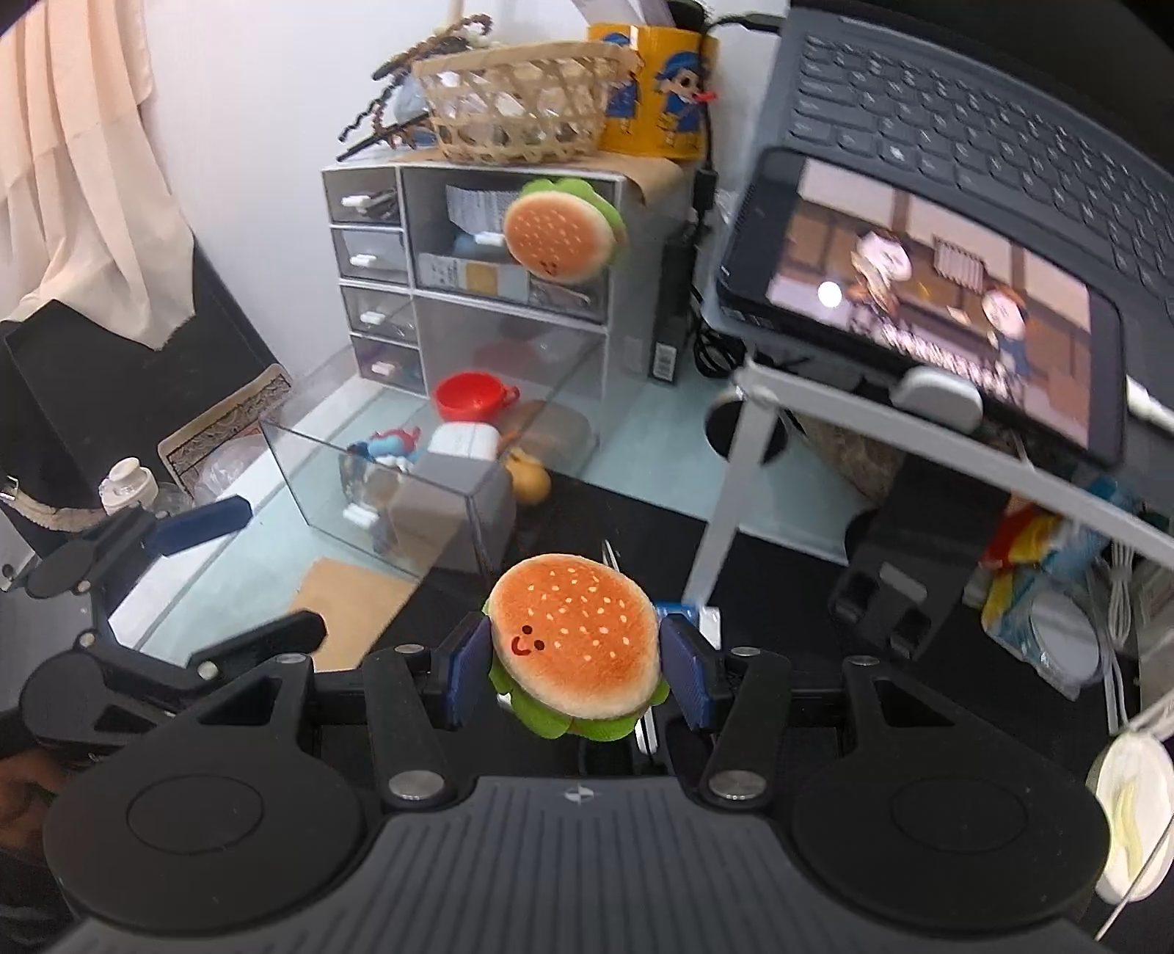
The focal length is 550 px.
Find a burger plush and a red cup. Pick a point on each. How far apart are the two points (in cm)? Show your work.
Burger plush: pixel (577, 650), depth ≈ 12.6 cm
Red cup: pixel (467, 395), depth ≈ 36.4 cm
Difference in the image plane ≈ 13.0 cm
Depth difference = 36.4 - 12.6 = 23.8 cm
Total distance = √(difference in the image plane² + depth difference²) = √(13.0² + 23.8²) = 27.1 cm
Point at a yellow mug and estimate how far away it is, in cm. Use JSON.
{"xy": [654, 114], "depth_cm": 27.0}
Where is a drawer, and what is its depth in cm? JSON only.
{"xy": [368, 253], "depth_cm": 33.9}
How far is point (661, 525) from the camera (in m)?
0.322
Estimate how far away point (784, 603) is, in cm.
28.3
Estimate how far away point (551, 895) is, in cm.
4.1
